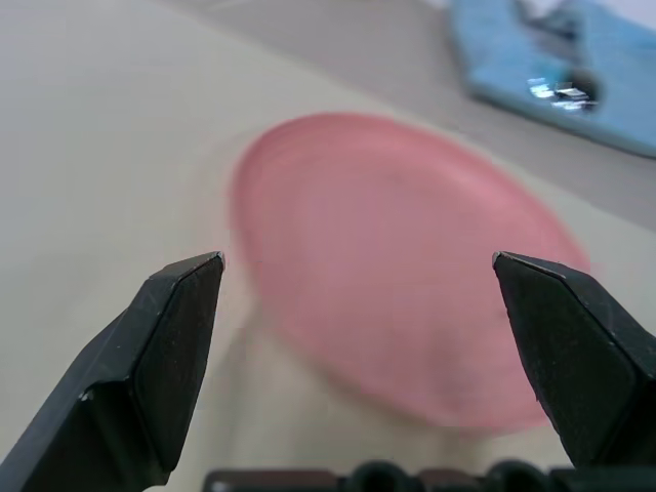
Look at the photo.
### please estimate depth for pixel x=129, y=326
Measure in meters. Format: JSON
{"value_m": 0.067}

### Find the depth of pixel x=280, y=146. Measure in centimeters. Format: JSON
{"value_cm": 23.9}

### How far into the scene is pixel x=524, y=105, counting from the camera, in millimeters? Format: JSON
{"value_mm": 381}

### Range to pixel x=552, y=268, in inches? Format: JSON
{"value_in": 3.3}

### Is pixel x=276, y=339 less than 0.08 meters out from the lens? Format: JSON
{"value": false}

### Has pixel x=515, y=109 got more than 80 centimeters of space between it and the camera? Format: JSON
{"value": false}

